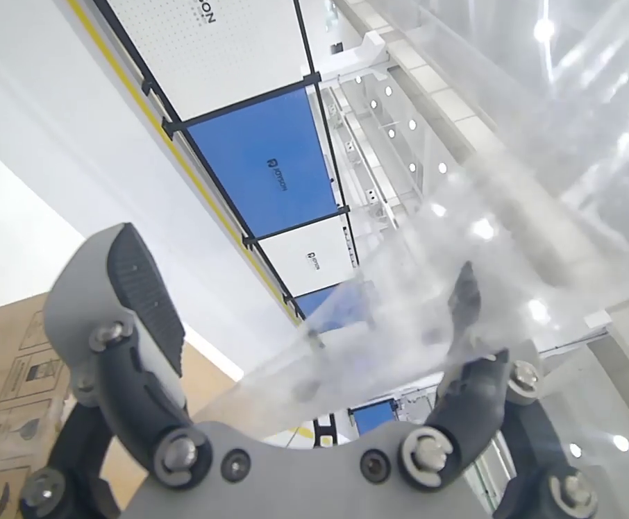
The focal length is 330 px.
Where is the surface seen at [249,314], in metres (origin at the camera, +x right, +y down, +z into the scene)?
(-0.587, 0.501, 3.054)

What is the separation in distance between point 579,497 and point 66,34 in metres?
2.242

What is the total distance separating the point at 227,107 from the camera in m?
2.290

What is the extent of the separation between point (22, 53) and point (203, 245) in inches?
60.24

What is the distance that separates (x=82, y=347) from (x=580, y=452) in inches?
314.09

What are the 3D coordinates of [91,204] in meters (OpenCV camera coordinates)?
(-0.984, -0.240, 1.397)

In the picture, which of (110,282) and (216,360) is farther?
(216,360)

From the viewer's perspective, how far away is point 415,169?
8.269 metres

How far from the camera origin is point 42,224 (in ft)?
1.304

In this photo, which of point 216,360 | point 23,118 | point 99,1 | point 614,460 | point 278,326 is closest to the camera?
point 216,360

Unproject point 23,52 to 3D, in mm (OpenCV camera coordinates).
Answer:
(-1187, -835, 1188)

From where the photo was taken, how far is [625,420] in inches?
216.76

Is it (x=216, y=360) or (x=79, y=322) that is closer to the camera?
(x=79, y=322)

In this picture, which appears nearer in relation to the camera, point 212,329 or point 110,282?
point 110,282

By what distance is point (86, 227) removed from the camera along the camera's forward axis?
133.1 centimetres

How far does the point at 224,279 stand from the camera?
106.94 inches

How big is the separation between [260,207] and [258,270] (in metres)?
0.870

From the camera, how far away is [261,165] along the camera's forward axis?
9.085 ft

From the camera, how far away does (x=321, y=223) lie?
3492 millimetres

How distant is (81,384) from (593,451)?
796.2cm

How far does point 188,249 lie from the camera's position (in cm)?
222.1

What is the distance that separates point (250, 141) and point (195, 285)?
3.952 ft

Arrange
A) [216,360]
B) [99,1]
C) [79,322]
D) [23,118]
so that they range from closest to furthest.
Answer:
1. [79,322]
2. [216,360]
3. [23,118]
4. [99,1]
